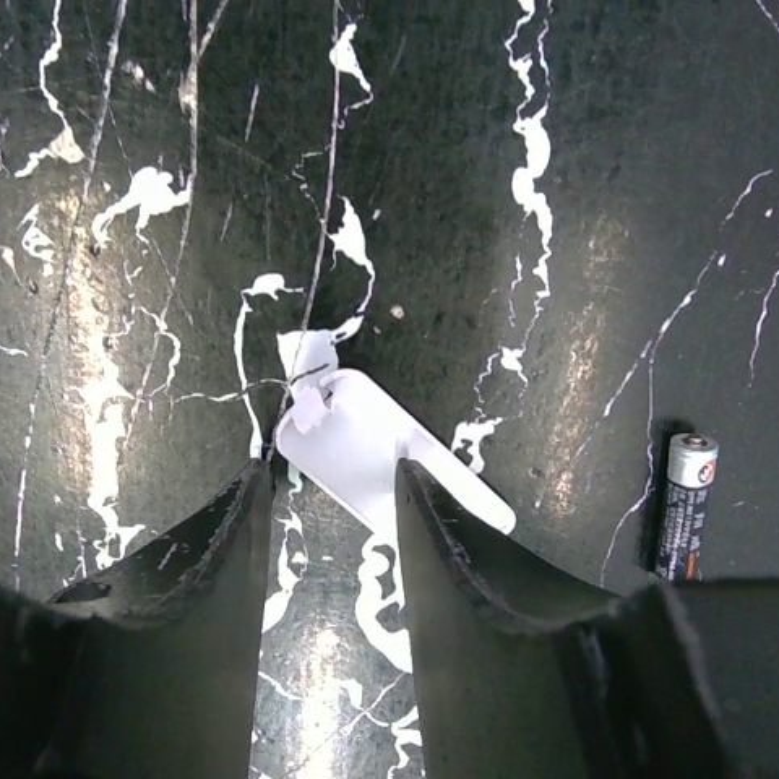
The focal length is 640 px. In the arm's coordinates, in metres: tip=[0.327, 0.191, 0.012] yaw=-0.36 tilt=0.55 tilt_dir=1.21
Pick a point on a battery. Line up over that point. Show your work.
Battery: pixel (690, 450)
Spot straight below the gripper: (334, 473)
Gap right in the image ≈ 0.081 m
Gap up in the image ≈ 0.008 m
Image right, in the arm's axes = (cos(yaw), sin(yaw)) = (cos(-0.36), sin(-0.36)) = (0.936, -0.352)
Image up, in the arm's axes = (-sin(yaw), cos(yaw)) = (0.352, 0.936)
Move = gap right × image right + gap up × image up = 0.081 × (0.936, -0.352) + 0.008 × (0.352, 0.936) = (0.079, -0.021) m
New position = tip + move = (0.327, 0.191) + (0.079, -0.021) = (0.406, 0.170) m
Length of the move = √(0.079² + (-0.021)²) = 0.082 m
Lined up before moving (within 0.02 m)? 0.082 ≥ 0.02, so no
